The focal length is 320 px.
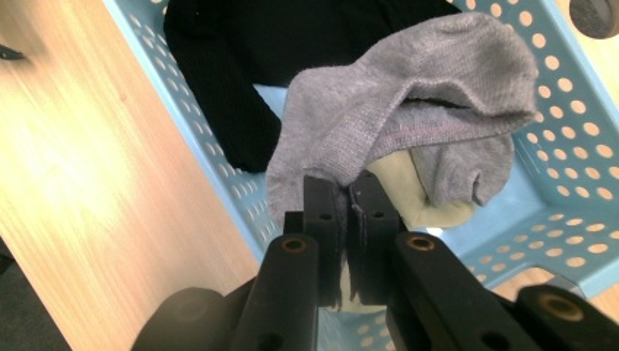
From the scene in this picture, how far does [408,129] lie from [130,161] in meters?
0.23

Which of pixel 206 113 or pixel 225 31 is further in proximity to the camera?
pixel 225 31

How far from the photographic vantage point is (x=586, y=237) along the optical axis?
0.20 metres

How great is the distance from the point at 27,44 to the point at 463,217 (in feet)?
1.24

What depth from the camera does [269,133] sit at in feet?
0.80

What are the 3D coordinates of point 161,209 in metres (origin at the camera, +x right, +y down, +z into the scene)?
(-0.122, 0.029, 0.261)

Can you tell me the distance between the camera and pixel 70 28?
0.26 m

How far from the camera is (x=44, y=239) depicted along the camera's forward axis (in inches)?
10.40

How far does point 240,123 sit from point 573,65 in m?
0.21

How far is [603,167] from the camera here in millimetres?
190

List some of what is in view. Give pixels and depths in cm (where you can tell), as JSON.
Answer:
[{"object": "light blue perforated basket", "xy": [570, 116], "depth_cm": 19.2}, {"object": "grey sock", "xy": [408, 94]}, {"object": "cream sock", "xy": [413, 196], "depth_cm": 23.3}, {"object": "black cloth", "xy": [241, 72], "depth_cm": 24.0}]

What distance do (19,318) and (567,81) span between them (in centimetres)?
54.4

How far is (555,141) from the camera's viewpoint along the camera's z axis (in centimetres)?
21.2

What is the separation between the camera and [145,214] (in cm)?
26.1

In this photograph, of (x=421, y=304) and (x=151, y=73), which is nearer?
(x=421, y=304)

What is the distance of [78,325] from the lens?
266 mm

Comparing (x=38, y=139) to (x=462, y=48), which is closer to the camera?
(x=462, y=48)

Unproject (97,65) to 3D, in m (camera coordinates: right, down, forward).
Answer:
(-0.175, -0.091, 0.259)
